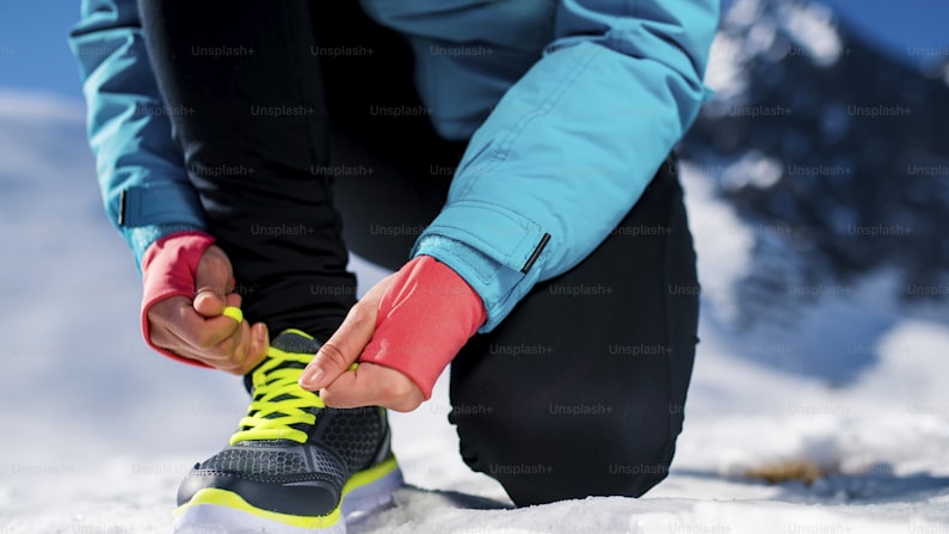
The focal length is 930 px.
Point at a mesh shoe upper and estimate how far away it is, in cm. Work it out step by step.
Pixel: (293, 440)
Edge pixels: (178, 502), (381, 409)
Span in the image = sqrt((381 - 178)**2 + (502 - 409)**2) = 223 px
Actual span ~ 16.6 cm
Distance from the camera = focal length * actual span / span in the image = 930 * 16.6 / 223 = 69.2 cm
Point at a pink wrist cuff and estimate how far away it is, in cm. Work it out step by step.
Pixel: (424, 321)
Edge pixels: (399, 370), (451, 269)
Span in the image = sqrt((451 - 399)**2 + (370 - 269)**2) = 114 px
Actual span ~ 7.6 cm
Distance from the camera = focal length * actual span / span in the image = 930 * 7.6 / 114 = 62.0 cm
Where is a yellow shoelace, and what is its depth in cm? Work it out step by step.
Pixel: (278, 400)
Edge pixels: (264, 440), (295, 353)
Span in the image = sqrt((295 - 264)**2 + (440 - 353)**2) = 92 px
Actual span ~ 7.0 cm
Distance from the camera = focal length * actual span / span in the image = 930 * 7.0 / 92 = 70.8 cm
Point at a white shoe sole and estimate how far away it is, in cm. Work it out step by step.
Pixel: (278, 531)
Edge pixels: (176, 533), (390, 499)
Span in the image = sqrt((390 - 176)**2 + (533 - 499)**2) = 217 px
Actual span ~ 14.8 cm
Distance from the camera = focal length * actual span / span in the image = 930 * 14.8 / 217 = 63.4 cm
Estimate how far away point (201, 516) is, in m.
0.632
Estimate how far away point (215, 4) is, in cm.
74.6
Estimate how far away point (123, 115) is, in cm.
84.3
